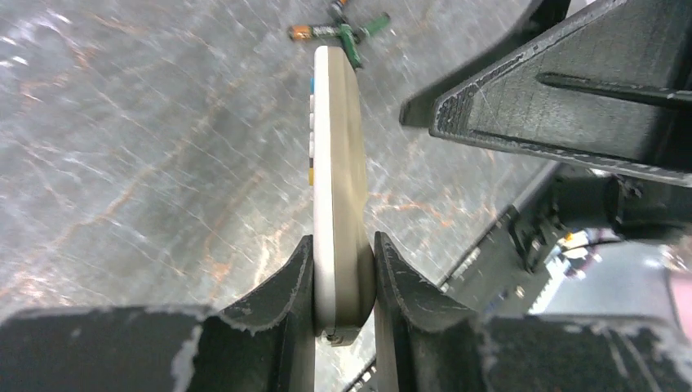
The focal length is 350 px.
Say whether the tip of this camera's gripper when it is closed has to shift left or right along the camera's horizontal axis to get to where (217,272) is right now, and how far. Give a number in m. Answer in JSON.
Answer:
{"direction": "left", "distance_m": 0.084}

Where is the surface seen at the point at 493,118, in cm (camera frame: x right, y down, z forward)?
(4.5, -2.5, 11.3)

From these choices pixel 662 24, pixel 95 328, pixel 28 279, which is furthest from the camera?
pixel 28 279

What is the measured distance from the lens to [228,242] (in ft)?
0.755

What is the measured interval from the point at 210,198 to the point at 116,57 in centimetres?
9.5

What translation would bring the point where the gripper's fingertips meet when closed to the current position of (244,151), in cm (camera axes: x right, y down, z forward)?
(-7.1, -4.9, 8.9)

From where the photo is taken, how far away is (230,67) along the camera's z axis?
0.772 feet

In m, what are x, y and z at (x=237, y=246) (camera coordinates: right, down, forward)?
(-0.076, 0.032, 0.233)

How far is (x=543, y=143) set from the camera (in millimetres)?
112

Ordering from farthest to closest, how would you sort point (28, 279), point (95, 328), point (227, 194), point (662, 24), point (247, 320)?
point (227, 194) > point (28, 279) > point (662, 24) > point (247, 320) > point (95, 328)

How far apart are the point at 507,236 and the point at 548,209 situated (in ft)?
0.248

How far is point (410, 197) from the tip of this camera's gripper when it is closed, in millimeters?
175

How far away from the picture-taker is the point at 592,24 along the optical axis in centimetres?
10.5

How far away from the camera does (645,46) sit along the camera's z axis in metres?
0.106

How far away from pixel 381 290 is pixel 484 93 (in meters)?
0.069

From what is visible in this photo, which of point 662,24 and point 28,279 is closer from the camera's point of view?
point 662,24

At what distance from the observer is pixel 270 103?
24.9 centimetres

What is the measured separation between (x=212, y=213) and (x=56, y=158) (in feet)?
0.276

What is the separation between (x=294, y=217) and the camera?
0.839ft

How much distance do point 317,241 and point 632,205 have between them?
0.361 metres

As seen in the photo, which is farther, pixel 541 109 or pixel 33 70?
pixel 33 70

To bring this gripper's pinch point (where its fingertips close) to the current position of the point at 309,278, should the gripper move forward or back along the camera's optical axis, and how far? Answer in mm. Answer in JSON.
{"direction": "back", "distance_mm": 50}

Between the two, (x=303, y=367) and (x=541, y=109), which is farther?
(x=541, y=109)

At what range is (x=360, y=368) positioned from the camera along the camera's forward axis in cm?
27.9

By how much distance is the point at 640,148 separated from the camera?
108mm

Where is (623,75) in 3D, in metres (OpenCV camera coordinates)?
(0.083, -0.037, 0.106)
